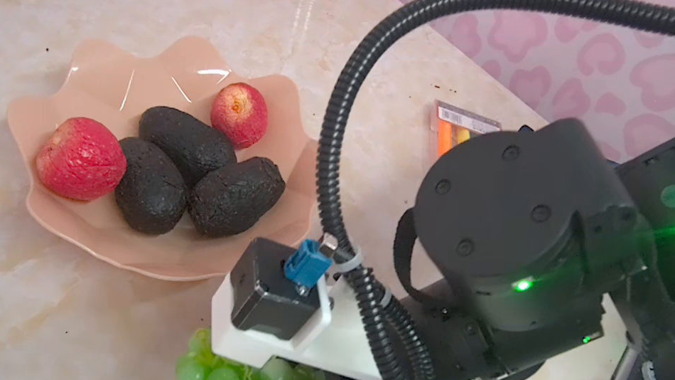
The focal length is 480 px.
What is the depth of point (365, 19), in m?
0.700
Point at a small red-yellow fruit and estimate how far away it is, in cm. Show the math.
Pixel: (239, 106)
Edge pixels: (222, 132), (262, 94)
Span in the image = sqrt((262 - 222)**2 + (132 - 94)**2) = 55 px
Physical span ~ 4.9 cm
Distance = focal length * physical span / span in the image = 480 * 4.9 / 55 = 42.8 cm
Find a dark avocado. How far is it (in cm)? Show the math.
Pixel: (239, 192)
Edge pixels: (192, 218), (281, 177)
Span in the image = sqrt((281 - 192)**2 + (218 - 177)**2) = 98 px
Physical span ~ 8.1 cm
Distance = focal length * physical span / span in the image = 480 * 8.1 / 98 = 39.7 cm
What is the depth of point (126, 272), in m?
0.381
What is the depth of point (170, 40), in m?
0.552
